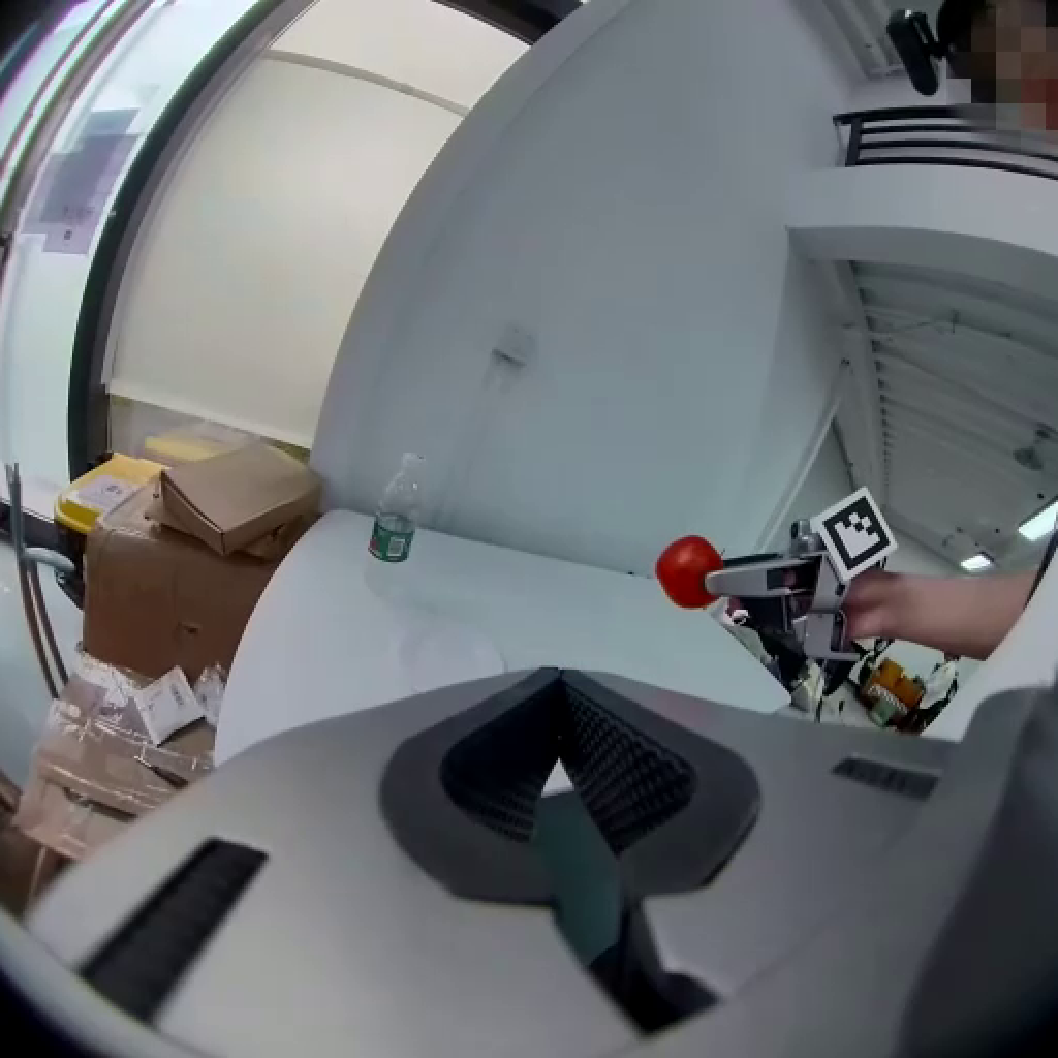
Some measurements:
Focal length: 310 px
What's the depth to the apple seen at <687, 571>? about 12 inches
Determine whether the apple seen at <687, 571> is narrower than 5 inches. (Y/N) Y
